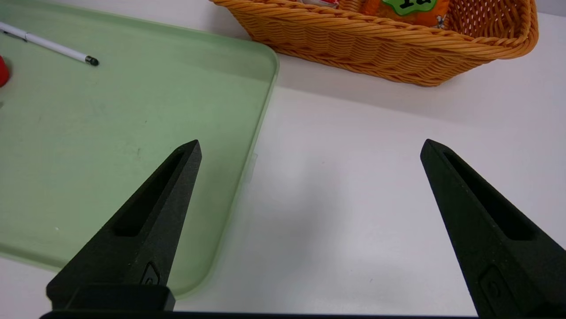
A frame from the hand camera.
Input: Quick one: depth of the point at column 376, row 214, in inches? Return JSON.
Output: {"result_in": 10.1}
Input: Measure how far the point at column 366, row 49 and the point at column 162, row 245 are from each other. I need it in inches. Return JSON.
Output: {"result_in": 10.3}
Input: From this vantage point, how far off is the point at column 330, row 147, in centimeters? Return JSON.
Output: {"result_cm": 28.3}
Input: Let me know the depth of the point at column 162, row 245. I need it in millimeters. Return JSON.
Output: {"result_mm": 79}
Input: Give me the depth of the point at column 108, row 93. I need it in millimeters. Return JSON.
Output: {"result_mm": 301}
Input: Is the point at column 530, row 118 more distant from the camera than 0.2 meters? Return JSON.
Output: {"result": true}
